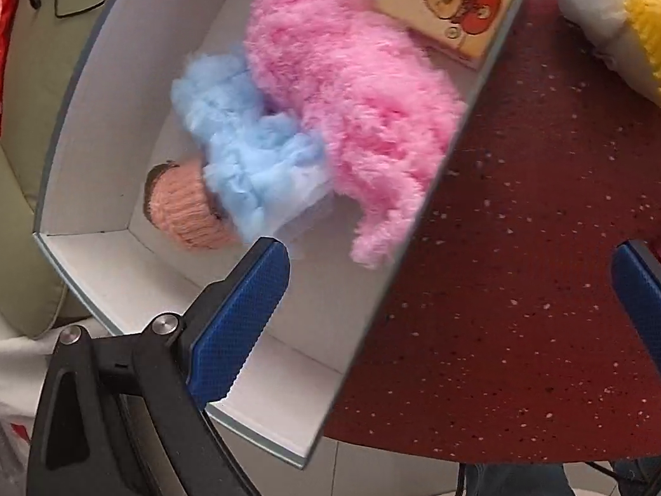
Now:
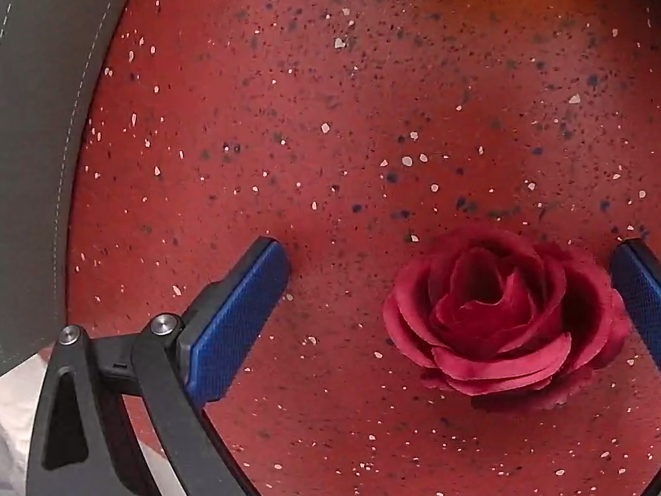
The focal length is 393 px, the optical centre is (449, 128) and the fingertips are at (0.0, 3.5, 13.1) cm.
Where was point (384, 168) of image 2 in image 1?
[634, 212]
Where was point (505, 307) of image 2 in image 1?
out of view
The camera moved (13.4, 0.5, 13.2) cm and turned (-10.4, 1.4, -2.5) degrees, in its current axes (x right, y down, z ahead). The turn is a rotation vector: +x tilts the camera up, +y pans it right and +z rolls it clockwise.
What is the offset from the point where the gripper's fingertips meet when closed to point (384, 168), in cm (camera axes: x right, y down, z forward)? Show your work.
Same point in image 1: (634, 212)
Lens distortion: too large to triangulate
Depth by eye ≈ 11.4 cm
Right of the camera = (x - centre x) · depth / focal length = (384 - 449) · 11.4 / 393 = -1.9 cm
Down from the camera = (y - centre y) · depth / focal length = (168 - 128) · 11.4 / 393 = 1.2 cm
Offset = (right, down, depth) - fingertips = (-1.9, 1.2, 11.4) - (0.0, 3.5, 13.1) = (-1.9, -2.3, -1.7) cm
Would closing now pinch that exact spot? no
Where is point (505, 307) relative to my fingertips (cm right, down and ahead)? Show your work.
Same point in image 1: out of view, so can't triangulate
Depth by eye ≈ 8.6 cm
Right of the camera ≈ 1.3 cm
Down from the camera ≈ 4.3 cm
Offset = (right, down, depth) - fingertips = (1.3, 4.3, 8.6) - (0.0, 3.5, 13.1) = (1.3, 0.8, -4.5) cm
Would closing now pinch that exact spot? maybe
